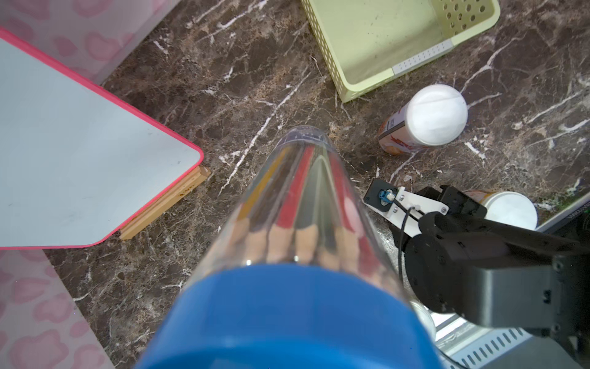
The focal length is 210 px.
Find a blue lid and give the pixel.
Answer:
(295, 320)

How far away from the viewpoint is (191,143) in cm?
31.1

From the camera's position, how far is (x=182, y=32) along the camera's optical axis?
404 mm

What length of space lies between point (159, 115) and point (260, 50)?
0.768 feet

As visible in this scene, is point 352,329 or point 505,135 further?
point 505,135

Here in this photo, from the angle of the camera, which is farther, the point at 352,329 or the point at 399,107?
the point at 399,107

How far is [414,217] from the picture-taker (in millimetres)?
225

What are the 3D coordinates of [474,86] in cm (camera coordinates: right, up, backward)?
(31.1, 15.2, -34.4)

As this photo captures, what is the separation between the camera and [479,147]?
1.132ft

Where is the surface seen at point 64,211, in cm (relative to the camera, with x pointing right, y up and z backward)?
(-31.0, -3.6, -28.6)

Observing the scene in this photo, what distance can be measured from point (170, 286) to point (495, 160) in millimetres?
633

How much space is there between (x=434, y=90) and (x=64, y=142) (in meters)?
0.411

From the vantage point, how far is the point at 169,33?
16.06 inches

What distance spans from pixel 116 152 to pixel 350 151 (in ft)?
1.129

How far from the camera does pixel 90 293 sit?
447 mm

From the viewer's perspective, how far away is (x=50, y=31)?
35.2cm

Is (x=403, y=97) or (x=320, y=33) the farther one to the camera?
(x=403, y=97)

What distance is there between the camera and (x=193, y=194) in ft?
1.346
